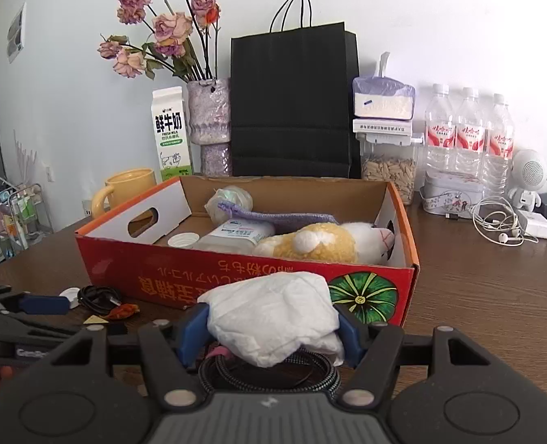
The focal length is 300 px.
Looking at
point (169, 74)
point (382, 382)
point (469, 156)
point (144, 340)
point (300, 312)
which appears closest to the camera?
point (382, 382)

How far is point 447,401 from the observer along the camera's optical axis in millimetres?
47

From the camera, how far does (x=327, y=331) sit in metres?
0.108

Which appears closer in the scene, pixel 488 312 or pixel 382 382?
pixel 382 382

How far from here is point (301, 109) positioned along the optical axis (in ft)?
1.745

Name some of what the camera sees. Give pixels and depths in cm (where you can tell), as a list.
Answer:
- white crumpled cloth [274, 320]: 11.2 cm
- plush toy [322, 243]: 22.8 cm
- white bottle [238, 234]: 31.0 cm
- red cardboard box [228, 277]

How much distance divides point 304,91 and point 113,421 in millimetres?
556

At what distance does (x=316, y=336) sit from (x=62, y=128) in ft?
4.993

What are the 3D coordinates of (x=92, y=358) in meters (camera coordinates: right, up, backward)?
(-0.049, -0.036, -0.065)

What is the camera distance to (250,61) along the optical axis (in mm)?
546

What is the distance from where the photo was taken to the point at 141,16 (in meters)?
0.537

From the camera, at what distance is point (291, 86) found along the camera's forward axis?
527mm

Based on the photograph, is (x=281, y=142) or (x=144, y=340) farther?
(x=281, y=142)

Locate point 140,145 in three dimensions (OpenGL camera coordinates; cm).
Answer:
(-43.8, 25.7, -91.4)

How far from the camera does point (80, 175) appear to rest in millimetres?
1172

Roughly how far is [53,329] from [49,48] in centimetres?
161.4

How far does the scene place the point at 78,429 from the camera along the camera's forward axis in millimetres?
37

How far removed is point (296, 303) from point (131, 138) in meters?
0.997
